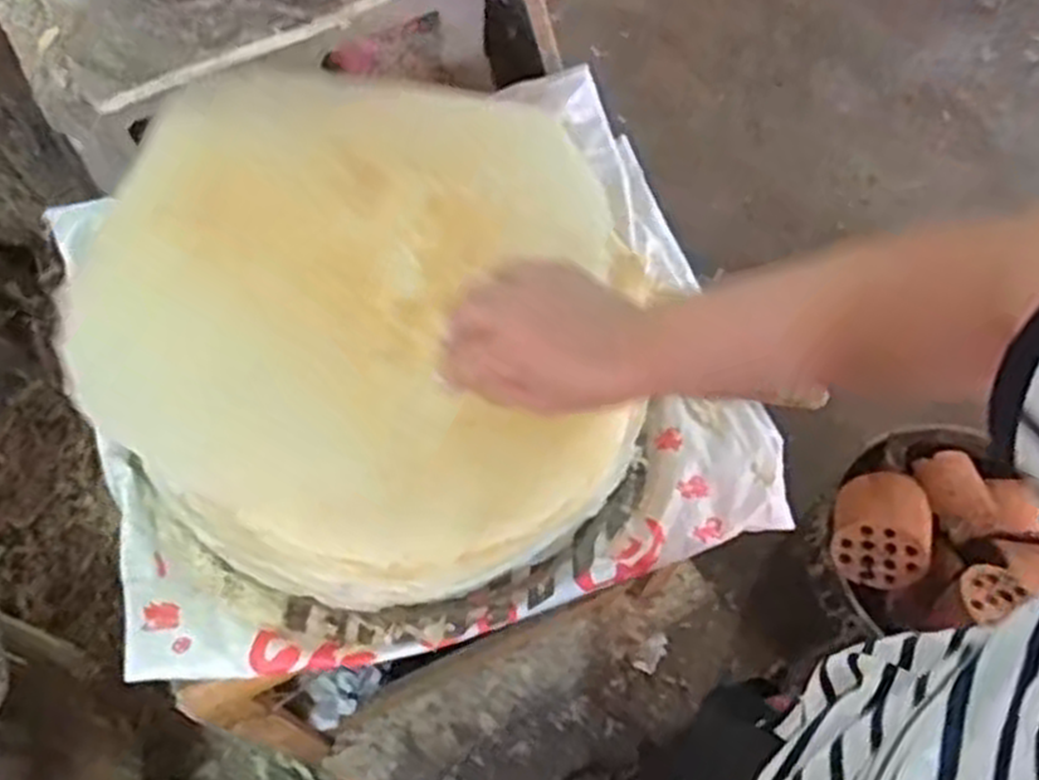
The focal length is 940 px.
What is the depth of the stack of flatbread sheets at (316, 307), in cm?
65.2
